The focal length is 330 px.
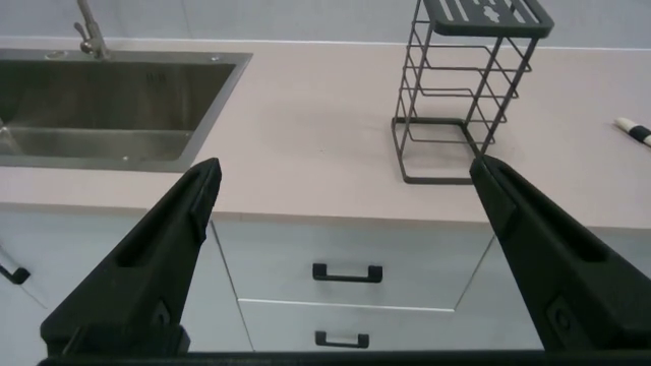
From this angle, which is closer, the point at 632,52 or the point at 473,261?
the point at 473,261

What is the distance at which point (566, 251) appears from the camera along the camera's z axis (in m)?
0.082

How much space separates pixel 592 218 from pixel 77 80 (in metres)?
0.972

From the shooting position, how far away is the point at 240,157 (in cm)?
47.1

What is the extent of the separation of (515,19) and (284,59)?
1.686 ft

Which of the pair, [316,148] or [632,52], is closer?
[316,148]

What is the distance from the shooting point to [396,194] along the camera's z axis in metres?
0.421

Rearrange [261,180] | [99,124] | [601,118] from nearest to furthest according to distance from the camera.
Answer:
[261,180] < [601,118] < [99,124]

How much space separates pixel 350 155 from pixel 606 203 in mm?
332

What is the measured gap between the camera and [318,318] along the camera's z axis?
0.593 metres

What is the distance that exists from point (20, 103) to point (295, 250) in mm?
785

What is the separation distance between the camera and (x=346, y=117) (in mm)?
556

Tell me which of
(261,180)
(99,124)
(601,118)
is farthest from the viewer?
(99,124)

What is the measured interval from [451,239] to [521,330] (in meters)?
0.333

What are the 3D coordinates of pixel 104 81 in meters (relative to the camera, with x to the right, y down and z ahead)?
(-0.489, -0.239, 0.731)

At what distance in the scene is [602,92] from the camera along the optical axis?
658 millimetres

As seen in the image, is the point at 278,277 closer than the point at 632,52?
Yes

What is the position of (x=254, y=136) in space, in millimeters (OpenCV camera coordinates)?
(-107, -81, 508)

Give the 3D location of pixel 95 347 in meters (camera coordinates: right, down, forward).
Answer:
(-0.044, 0.030, 0.063)

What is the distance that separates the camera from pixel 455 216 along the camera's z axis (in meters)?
0.396

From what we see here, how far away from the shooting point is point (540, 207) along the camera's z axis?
97 millimetres

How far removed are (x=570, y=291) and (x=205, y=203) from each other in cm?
10.5

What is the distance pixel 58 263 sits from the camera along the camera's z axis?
506mm
